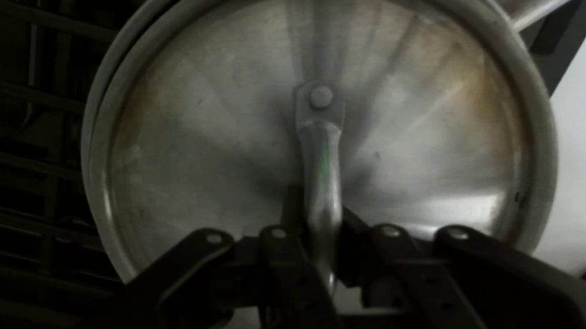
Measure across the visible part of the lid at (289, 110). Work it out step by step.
Actual size: about 17.8 cm
Edges: (93, 125), (545, 91)
Apparent size = sqrt((545 - 93)^2 + (125 - 91)^2) = 453 px
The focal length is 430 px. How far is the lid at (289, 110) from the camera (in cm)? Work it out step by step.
Distance from the camera = focal length * actual size / apparent size = 430 * 17.8 / 453 = 16.9 cm
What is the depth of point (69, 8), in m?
0.270
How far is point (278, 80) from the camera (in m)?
0.172
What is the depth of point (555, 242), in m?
0.341
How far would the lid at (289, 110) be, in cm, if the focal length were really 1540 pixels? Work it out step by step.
Distance from the camera = focal length * actual size / apparent size = 1540 * 17.8 / 453 = 60.5 cm
